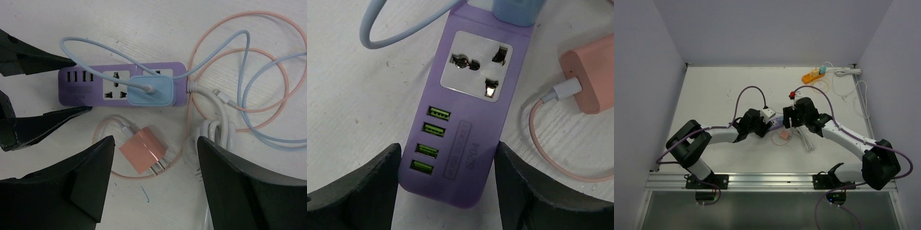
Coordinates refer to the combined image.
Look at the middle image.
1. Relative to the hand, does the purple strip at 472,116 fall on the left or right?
right
